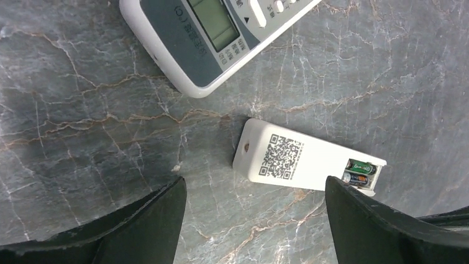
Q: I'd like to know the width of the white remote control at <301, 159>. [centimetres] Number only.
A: 3.5
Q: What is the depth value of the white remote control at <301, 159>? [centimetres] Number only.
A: 17.4
